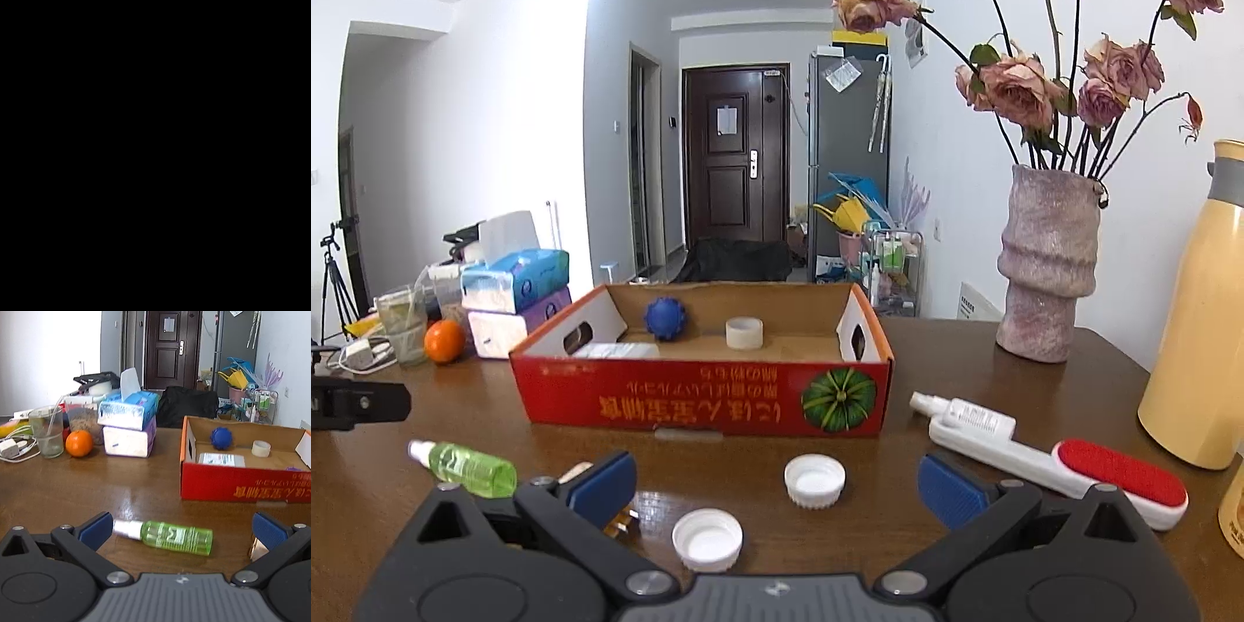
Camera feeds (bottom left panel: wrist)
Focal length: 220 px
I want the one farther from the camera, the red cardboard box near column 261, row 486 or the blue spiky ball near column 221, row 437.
The blue spiky ball

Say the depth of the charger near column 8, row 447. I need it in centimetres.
46.2 cm

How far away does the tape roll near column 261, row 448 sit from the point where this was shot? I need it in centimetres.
47.2 cm

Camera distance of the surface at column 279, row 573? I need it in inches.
2.2 in

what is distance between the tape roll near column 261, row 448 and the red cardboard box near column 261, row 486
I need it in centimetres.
18.6 cm

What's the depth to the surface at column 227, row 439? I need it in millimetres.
490 mm

